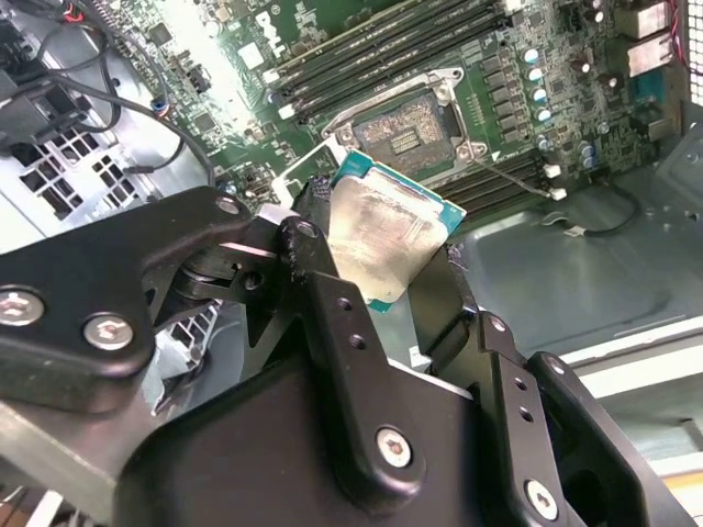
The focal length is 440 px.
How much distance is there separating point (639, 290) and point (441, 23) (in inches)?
7.67

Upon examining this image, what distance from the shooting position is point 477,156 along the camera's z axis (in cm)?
31.2

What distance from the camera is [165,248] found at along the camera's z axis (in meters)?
0.08

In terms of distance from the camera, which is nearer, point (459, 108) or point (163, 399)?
point (459, 108)

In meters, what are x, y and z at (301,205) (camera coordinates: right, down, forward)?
(-0.015, -0.018, 0.139)

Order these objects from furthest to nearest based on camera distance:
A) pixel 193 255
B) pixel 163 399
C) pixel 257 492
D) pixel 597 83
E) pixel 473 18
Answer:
pixel 163 399 → pixel 597 83 → pixel 473 18 → pixel 193 255 → pixel 257 492

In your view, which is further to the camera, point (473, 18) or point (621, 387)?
point (473, 18)

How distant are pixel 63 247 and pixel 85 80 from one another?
27.6cm

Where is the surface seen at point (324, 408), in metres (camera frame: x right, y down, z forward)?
(-0.004, 0.023, 0.069)

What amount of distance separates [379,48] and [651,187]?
0.20 meters

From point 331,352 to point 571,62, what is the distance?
286 millimetres

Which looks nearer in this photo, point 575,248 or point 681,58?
point 681,58

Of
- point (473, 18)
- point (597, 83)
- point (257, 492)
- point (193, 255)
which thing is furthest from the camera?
point (597, 83)

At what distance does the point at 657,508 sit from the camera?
0.260ft

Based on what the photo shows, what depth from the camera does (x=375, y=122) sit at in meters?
0.30

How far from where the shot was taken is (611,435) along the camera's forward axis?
93 mm

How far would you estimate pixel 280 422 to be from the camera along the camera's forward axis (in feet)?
0.21

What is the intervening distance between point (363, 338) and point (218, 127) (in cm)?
26.8

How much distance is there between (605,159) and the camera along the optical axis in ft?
1.03

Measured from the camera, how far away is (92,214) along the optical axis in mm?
291

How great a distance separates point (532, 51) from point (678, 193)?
12.1 cm

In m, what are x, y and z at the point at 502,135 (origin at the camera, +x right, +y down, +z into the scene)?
(0.106, -0.087, 0.301)

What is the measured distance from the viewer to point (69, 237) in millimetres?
72
